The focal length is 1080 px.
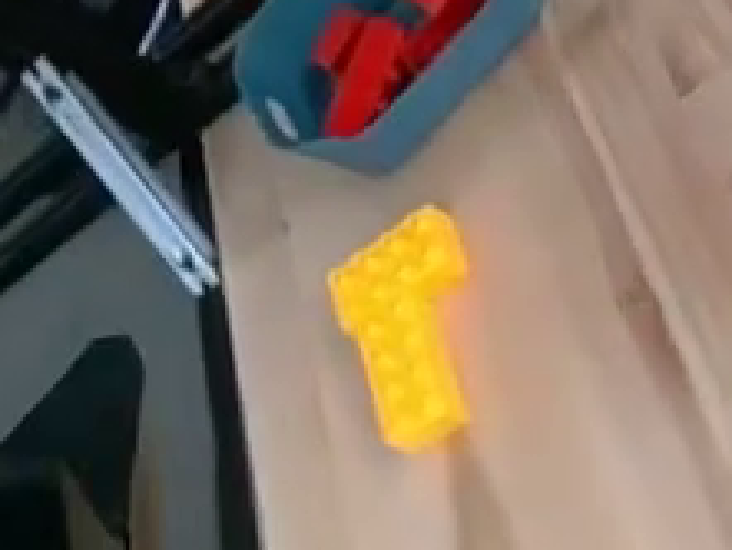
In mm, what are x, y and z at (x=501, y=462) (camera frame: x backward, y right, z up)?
(-451, 58, -78)

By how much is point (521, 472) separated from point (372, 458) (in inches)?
3.24

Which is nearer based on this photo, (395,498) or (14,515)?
(14,515)

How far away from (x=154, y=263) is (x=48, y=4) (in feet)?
0.532

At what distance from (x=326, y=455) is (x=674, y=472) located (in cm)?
18.2

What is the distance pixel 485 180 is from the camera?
50.5 cm

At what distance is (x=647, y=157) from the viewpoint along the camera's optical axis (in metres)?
0.447

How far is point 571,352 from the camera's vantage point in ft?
1.457

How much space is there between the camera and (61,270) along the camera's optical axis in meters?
0.734

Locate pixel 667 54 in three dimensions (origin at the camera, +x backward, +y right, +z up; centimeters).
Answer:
(-45.5, 13.2, 9.6)

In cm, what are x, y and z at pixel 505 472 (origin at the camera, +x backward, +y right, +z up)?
(-44.8, 5.9, -8.1)

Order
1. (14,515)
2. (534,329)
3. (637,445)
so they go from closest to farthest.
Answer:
(14,515) < (637,445) < (534,329)

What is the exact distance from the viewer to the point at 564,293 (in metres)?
0.454

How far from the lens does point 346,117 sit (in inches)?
21.40

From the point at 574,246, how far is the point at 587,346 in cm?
4.6

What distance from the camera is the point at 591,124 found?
0.471 metres

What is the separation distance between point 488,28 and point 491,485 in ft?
0.686

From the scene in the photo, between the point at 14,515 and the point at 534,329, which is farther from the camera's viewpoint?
the point at 534,329

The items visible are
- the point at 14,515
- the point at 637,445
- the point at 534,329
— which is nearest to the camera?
the point at 14,515

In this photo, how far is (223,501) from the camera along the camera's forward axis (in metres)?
0.558

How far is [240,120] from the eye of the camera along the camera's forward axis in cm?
65.2

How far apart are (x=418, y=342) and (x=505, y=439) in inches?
2.24
